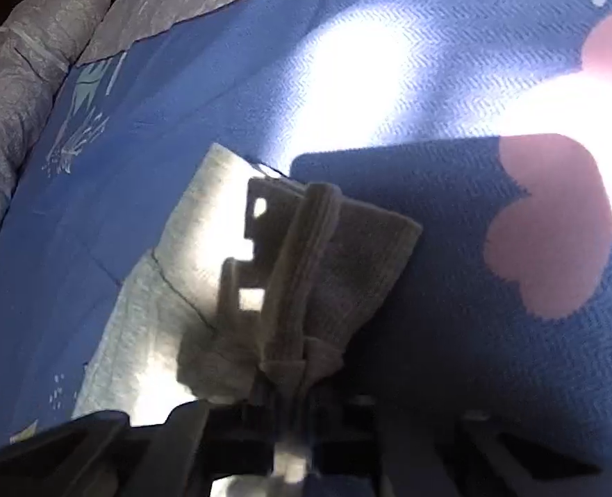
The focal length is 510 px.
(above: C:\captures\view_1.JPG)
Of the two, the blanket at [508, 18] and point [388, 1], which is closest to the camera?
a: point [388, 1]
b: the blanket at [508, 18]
b
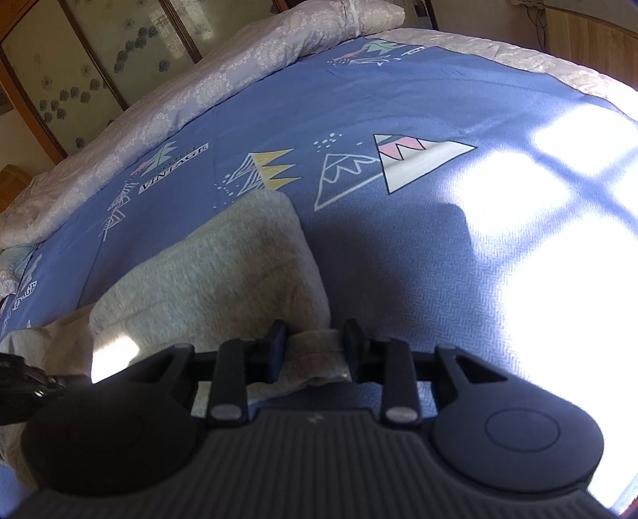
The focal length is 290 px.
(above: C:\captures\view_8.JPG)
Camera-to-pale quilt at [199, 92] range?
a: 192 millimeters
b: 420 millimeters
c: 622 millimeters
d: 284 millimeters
c
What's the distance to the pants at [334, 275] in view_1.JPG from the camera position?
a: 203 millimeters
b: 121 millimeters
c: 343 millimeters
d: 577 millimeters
b
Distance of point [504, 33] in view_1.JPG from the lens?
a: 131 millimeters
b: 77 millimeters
a
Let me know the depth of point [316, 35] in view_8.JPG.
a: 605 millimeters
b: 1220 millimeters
a
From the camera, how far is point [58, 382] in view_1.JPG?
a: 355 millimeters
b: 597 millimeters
a
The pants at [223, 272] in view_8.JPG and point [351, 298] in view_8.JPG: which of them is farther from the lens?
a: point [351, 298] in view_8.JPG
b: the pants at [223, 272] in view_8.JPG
a
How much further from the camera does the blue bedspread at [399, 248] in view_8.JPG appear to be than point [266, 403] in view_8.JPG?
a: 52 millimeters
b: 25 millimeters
a
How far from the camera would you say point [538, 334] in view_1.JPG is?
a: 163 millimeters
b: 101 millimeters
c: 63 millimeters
b
